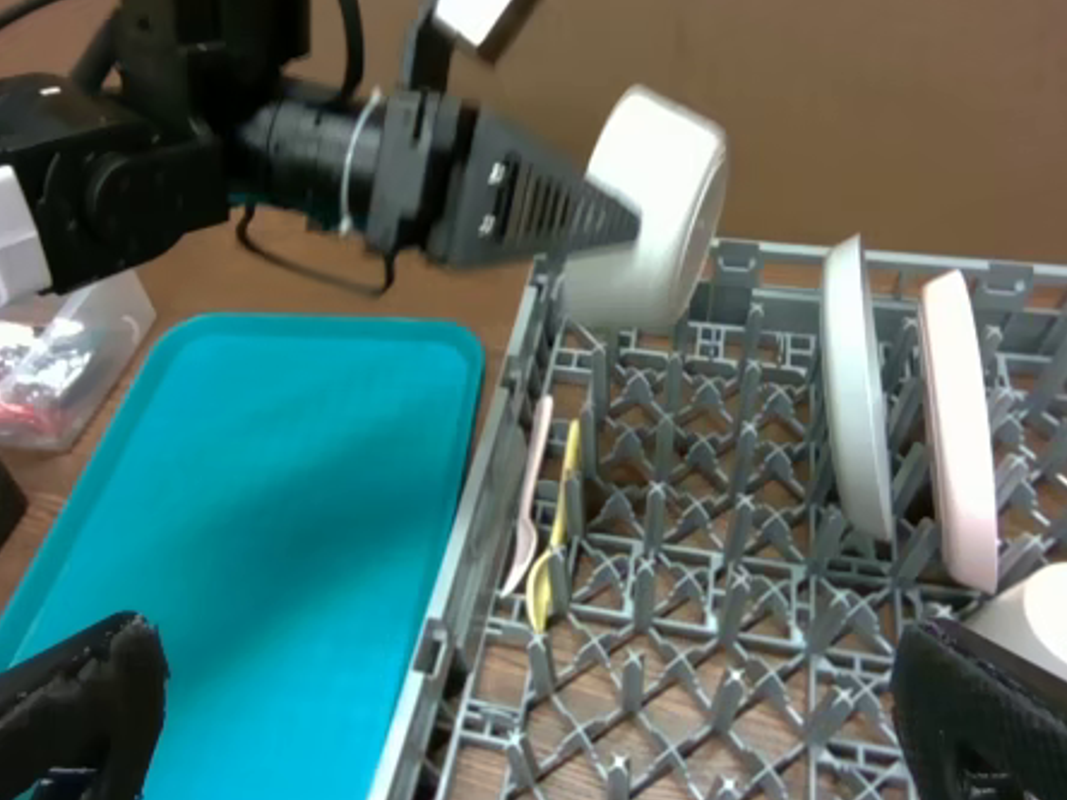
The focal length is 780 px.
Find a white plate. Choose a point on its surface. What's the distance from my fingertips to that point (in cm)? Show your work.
Where the fingertips would meet: pixel (524, 659), depth: about 9.5 cm
White plate: pixel (851, 359), depth: about 39.2 cm
Forward = object depth - fingertip depth = 39.2 - 9.5 = 29.7 cm
Right of the fingertips: about 16.4 cm
Down from the fingertips: about -4.2 cm
Straight-line distance = sqrt(forward^2 + right^2 + down^2) = sqrt(29.7^2 + 16.4^2 + (-4.2)^2) = 34.2 cm
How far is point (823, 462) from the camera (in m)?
0.529
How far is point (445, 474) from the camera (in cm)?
59.5
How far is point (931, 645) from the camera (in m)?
0.087
